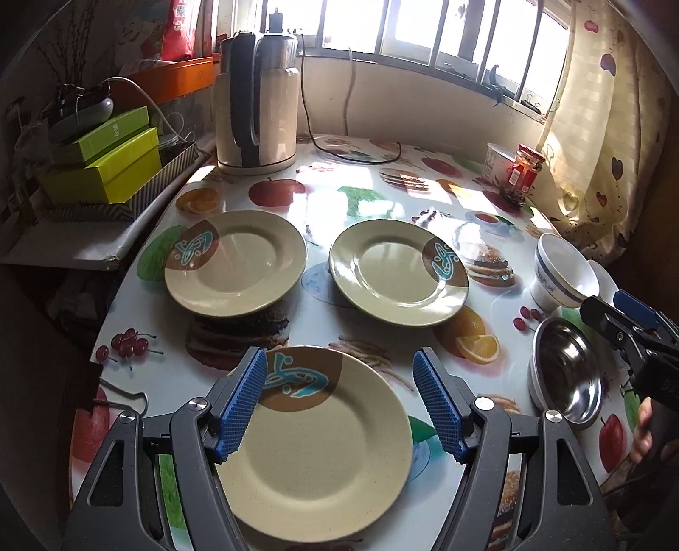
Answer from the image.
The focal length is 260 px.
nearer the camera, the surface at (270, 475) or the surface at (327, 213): the surface at (270, 475)
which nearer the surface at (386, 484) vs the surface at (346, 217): the surface at (386, 484)
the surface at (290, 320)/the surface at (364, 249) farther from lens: the surface at (364, 249)
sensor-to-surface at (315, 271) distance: 26 centimeters
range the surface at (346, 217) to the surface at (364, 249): 7 centimeters
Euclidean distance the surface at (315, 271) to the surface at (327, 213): 10 centimeters
